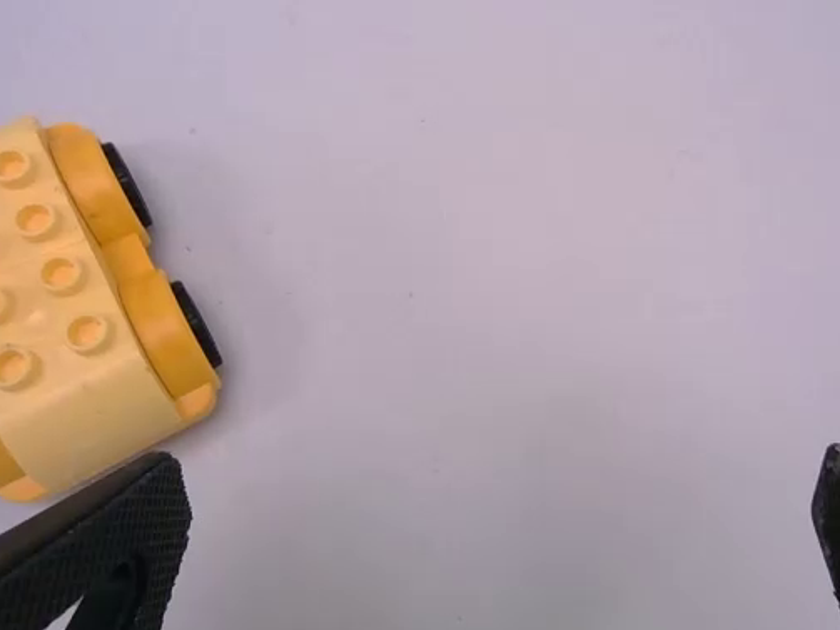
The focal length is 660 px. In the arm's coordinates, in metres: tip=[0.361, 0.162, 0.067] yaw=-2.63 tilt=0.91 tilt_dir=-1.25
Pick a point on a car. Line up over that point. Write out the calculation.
Car: pixel (57, 304)
Spot straight below the gripper: (413, 517)
Error right in the picture ≈ -0.090 m
Error up in the picture ≈ 0.044 m
Picture right, in the arm's axes = (cos(yaw), sin(yaw)) = (cos(-2.63), sin(-2.63)) = (-0.872, -0.490)
Picture up, in the arm's axes = (-sin(yaw), cos(yaw)) = (0.490, -0.872)
Move = error right × picture right + error up × picture up = -0.090 × (-0.872, -0.490) + 0.044 × (0.490, -0.872) = (0.100, 0.006) m
Goal = tip + move = (0.361, 0.162) + (0.100, 0.006) = (0.461, 0.168) m
Length of the move = √(0.100² + 0.006²) = 0.100 m
Lined up before the move (within 0.02 m)? 0.100 ≥ 0.02, so no
